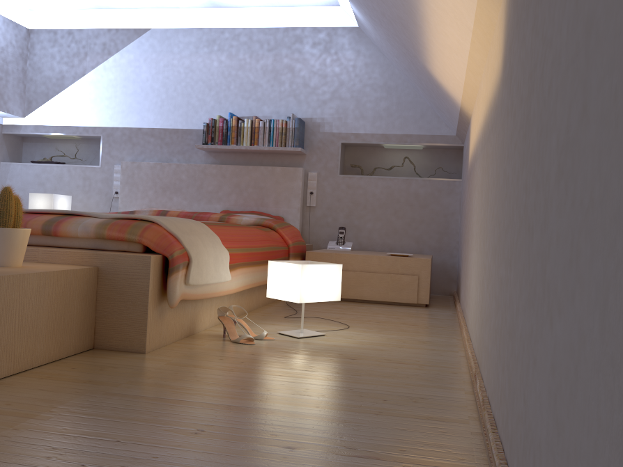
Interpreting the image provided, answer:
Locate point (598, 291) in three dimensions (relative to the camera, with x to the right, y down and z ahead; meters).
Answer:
(0.28, 0.06, 0.59)

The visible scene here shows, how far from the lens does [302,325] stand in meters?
2.84

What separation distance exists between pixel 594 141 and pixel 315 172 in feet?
15.2

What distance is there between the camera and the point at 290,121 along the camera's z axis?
508cm

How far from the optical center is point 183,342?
8.26 feet

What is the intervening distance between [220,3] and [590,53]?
5.09m

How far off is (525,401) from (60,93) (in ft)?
18.5

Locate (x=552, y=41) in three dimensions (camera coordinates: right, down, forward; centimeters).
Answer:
(37, -30, 94)

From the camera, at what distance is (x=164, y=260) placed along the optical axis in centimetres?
239

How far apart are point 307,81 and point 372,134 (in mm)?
726

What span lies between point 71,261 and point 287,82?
3.34m

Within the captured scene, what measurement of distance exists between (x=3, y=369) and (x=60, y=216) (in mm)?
861

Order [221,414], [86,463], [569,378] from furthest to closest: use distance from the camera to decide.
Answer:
[221,414], [86,463], [569,378]

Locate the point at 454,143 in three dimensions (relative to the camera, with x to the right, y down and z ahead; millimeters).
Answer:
(1163, -733, 5006)

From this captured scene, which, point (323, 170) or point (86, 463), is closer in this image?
point (86, 463)

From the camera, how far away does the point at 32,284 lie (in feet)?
6.40

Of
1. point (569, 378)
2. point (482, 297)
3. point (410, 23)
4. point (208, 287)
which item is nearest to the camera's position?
point (569, 378)

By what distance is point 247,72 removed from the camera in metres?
5.37

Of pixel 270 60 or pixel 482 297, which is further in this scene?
pixel 270 60

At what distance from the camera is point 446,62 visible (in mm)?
3274

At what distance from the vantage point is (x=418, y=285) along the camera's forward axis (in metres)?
4.13

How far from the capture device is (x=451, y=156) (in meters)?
5.30
